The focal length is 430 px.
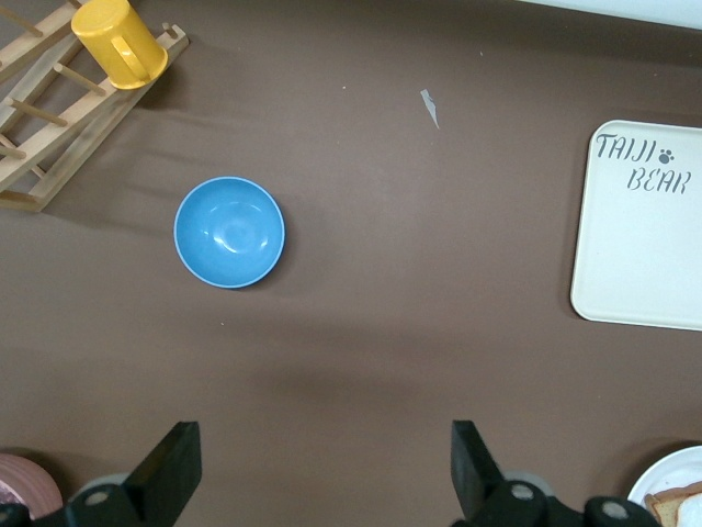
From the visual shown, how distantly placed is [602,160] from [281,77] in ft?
1.44

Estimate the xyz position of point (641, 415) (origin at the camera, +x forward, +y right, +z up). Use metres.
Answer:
(0.580, 0.395, -0.203)

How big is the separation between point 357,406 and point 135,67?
0.49 meters

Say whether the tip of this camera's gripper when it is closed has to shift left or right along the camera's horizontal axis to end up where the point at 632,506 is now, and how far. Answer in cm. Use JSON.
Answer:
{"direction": "right", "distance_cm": 7.2}

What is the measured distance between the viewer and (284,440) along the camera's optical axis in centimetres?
58.3

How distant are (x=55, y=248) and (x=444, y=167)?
534 millimetres

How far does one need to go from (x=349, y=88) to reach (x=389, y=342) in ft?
1.12

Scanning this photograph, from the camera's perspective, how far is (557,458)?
23.00 inches

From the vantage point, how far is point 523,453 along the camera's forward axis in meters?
0.58

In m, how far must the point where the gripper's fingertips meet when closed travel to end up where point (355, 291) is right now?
0.41

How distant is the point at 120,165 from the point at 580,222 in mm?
618

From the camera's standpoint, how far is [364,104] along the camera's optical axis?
0.56m

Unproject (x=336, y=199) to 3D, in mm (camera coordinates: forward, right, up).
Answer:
(564, -24, 92)

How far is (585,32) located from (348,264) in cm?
43.5

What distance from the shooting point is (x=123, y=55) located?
451 millimetres

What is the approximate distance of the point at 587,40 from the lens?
1.815ft

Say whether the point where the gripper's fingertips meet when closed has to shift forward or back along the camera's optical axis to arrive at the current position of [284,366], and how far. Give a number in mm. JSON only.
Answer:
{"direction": "forward", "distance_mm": 413}

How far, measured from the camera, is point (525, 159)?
0.56 m

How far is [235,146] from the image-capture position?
56.0 cm

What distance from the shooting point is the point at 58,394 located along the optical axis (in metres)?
0.58

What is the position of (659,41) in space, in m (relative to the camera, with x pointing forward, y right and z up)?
(0.553, 0.400, 0.298)

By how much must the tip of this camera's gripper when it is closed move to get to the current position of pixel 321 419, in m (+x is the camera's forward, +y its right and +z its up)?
(0.417, -0.034, -0.145)
